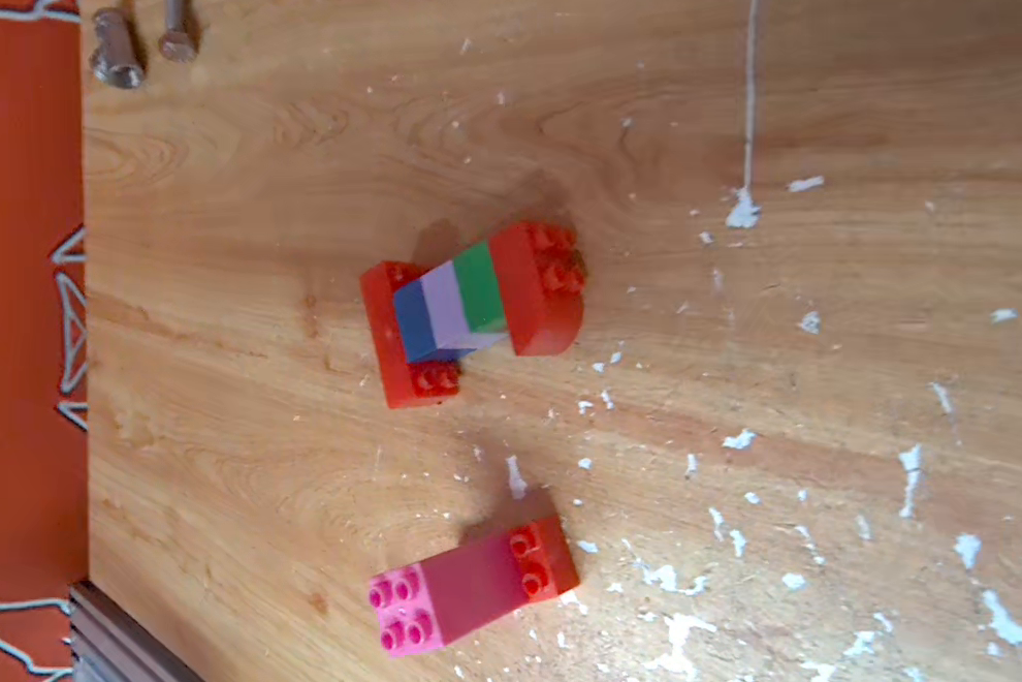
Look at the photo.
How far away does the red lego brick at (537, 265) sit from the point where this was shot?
27.5 centimeters
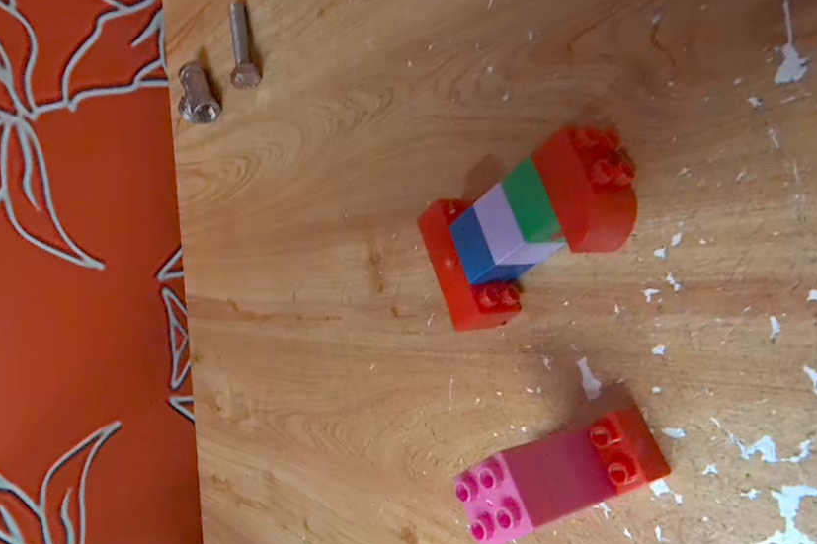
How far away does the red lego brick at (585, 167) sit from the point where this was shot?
28.2 centimeters
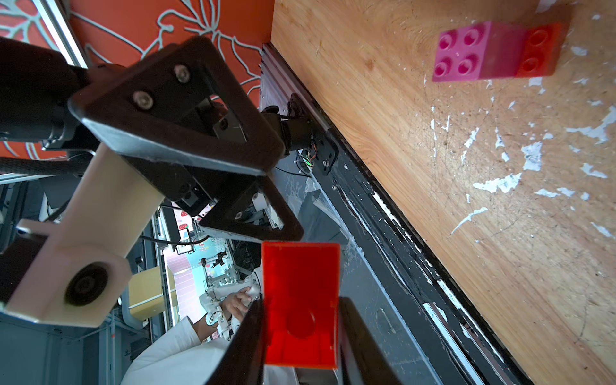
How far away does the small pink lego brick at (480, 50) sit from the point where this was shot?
14.1 centimeters
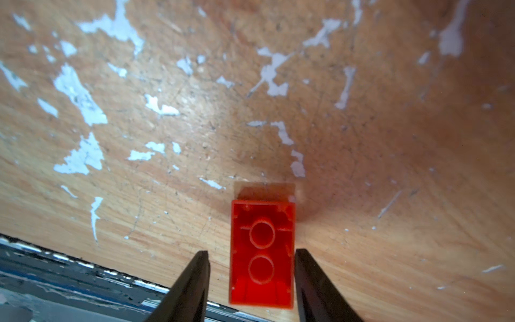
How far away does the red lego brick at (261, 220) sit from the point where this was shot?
8.7 centimeters
